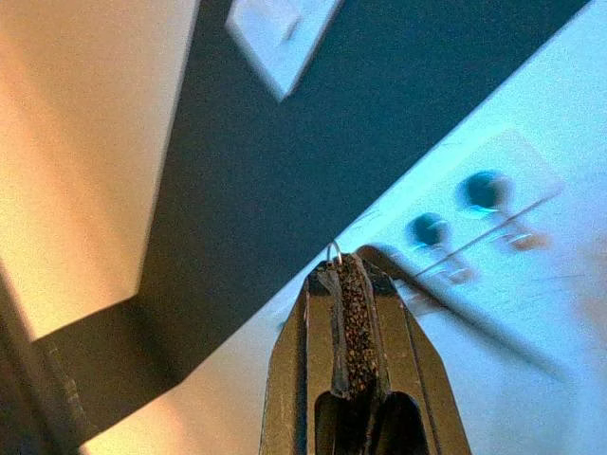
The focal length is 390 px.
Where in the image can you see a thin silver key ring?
[332,248]

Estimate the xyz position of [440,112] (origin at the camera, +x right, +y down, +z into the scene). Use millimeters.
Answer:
(66, -53, 185)

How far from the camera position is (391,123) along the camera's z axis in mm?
207

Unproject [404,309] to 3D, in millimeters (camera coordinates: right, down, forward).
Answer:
(22, 19, 85)

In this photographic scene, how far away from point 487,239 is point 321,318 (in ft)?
0.446

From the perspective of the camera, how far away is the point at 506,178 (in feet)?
0.562

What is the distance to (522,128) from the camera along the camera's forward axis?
0.161m

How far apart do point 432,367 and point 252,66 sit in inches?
9.64

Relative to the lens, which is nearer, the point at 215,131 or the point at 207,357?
the point at 215,131

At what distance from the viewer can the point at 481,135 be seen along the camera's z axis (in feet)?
0.571

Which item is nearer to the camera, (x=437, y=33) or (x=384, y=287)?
(x=384, y=287)

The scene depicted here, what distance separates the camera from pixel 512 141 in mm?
165

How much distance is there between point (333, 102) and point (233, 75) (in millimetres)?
98

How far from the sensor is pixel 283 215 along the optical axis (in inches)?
12.08

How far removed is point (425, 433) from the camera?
0.206 feet

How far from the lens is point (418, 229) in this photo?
21.4 cm

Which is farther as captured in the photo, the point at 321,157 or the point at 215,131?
the point at 215,131
